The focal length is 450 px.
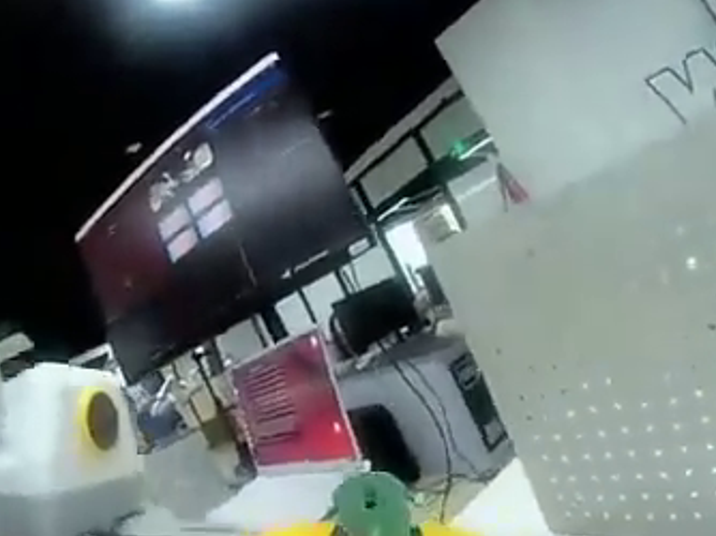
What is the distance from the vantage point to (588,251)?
316 mm

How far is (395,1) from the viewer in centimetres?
246.3

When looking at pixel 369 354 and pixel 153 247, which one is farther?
pixel 369 354

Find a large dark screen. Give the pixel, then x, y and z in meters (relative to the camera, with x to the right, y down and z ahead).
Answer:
(224,226), at (-0.214, -0.069, 0.706)

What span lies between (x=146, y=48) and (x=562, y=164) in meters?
2.504

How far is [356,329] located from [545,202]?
2.806 m

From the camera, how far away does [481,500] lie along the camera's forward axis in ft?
2.006

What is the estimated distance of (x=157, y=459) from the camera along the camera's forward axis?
380.9 centimetres

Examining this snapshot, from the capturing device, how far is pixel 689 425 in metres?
0.276

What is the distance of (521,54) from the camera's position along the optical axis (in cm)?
258.3

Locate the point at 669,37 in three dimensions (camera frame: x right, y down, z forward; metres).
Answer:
(1.758, -1.386, 1.905)

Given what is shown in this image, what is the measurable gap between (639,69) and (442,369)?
215.0 cm

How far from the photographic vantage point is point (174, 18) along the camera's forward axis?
6.331 feet

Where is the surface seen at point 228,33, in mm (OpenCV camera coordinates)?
(-725, -1333, 2239)

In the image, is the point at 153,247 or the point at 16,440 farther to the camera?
the point at 153,247

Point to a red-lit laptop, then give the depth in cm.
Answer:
[290,408], 79.2 cm

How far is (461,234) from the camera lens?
41.2 cm

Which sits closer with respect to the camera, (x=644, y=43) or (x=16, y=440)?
(x=16, y=440)

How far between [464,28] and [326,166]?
2767mm
